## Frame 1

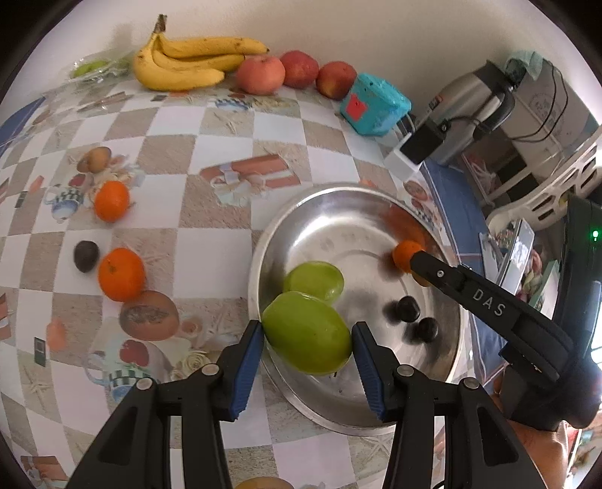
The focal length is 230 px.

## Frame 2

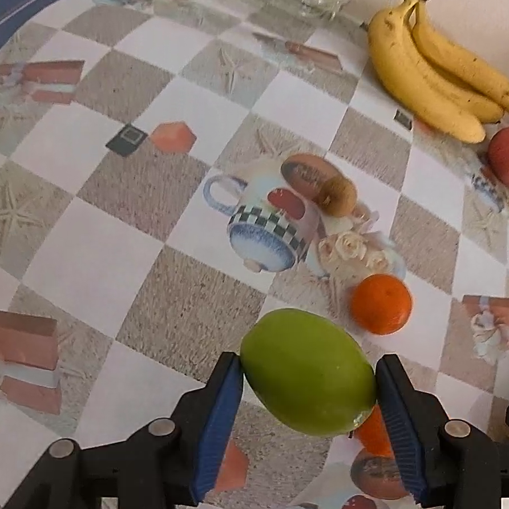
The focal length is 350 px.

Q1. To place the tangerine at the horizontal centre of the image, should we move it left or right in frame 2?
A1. left

